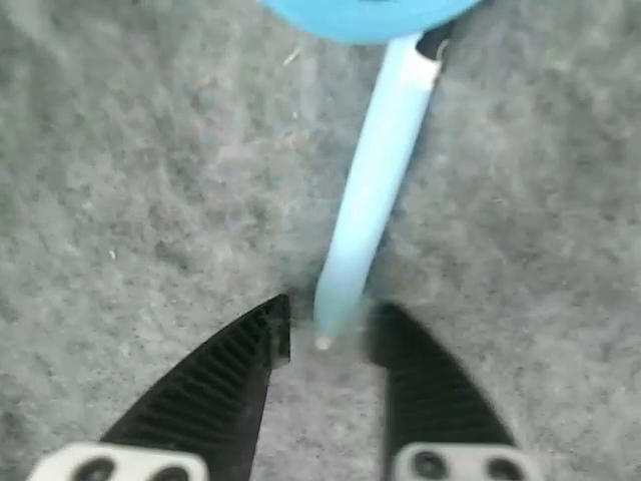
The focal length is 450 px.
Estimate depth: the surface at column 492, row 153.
101 mm.
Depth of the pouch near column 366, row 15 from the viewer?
88 mm.
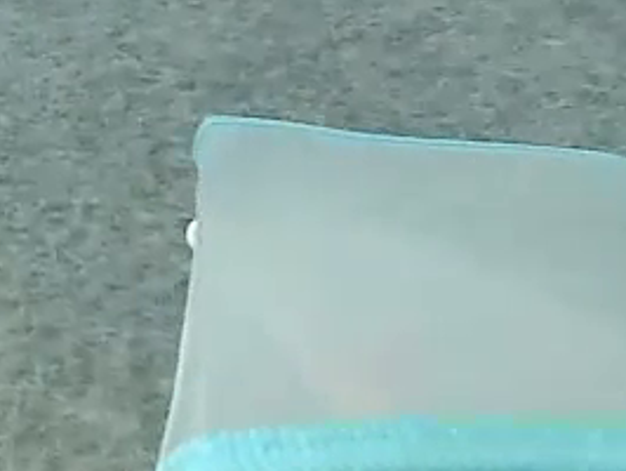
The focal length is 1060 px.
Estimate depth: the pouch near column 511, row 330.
234 mm.
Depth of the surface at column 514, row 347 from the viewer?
231 mm.
